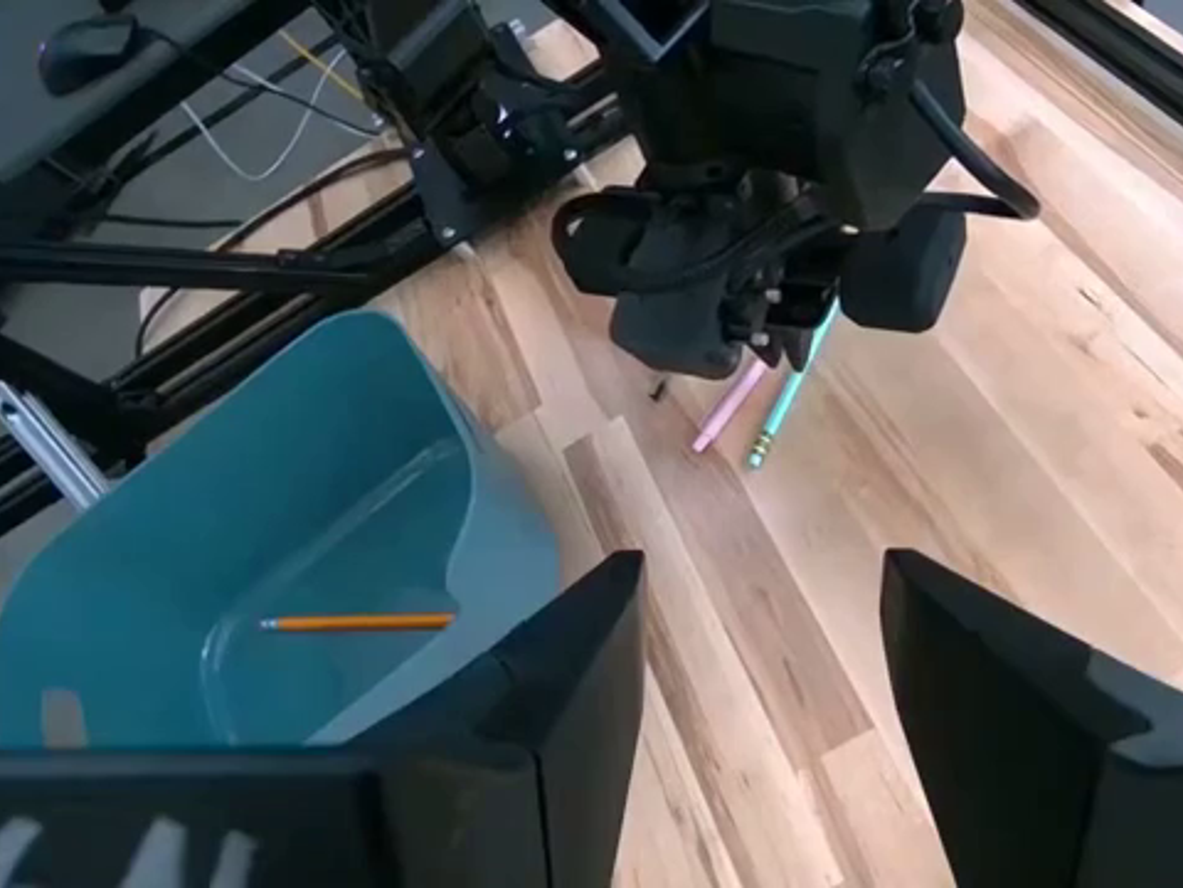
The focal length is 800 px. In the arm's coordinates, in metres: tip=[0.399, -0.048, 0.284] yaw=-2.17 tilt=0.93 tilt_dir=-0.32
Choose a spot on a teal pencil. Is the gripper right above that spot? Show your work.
Teal pencil: pixel (794, 381)
Going straight down, the gripper lands at: (958, 801)
Gap right in the image ≈ -0.056 m
Gap up in the image ≈ 0.224 m
Image right, in the arm's axes = (cos(yaw), sin(yaw)) = (cos(-2.17), sin(-2.17)) = (-0.564, -0.826)
Image up, in the arm's axes = (-sin(yaw), cos(yaw)) = (0.826, -0.564)
Move = gap right × image right + gap up × image up = -0.056 × (-0.564, -0.826) + 0.224 × (0.826, -0.564) = (0.217, -0.080) m
Target = tip + move = (0.399, -0.048) + (0.217, -0.080) = (0.616, -0.128) m
Distance to move = √(0.217² + (-0.080)²) = 0.231 m
Lined up (within 0.02 m)? 0.231 ≥ 0.02, so no
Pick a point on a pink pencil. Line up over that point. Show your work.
Pink pencil: pixel (713, 423)
Going straight down, the gripper lands at: (958, 801)
Gap right in the image ≈ -0.105 m
Gap up in the image ≈ 0.205 m
Image right, in the arm's axes = (cos(yaw), sin(yaw)) = (cos(-2.17), sin(-2.17)) = (-0.564, -0.826)
Image up, in the arm's axes = (-sin(yaw), cos(yaw)) = (0.826, -0.564)
Move = gap right × image right + gap up × image up = -0.105 × (-0.564, -0.826) + 0.205 × (0.826, -0.564) = (0.229, -0.029) m
Target = tip + move = (0.399, -0.048) + (0.229, -0.029) = (0.628, -0.077) m
Distance to move = √(0.229² + (-0.029)²) = 0.231 m
Lined up already (within 0.02 m)? 0.231 ≥ 0.02, so no
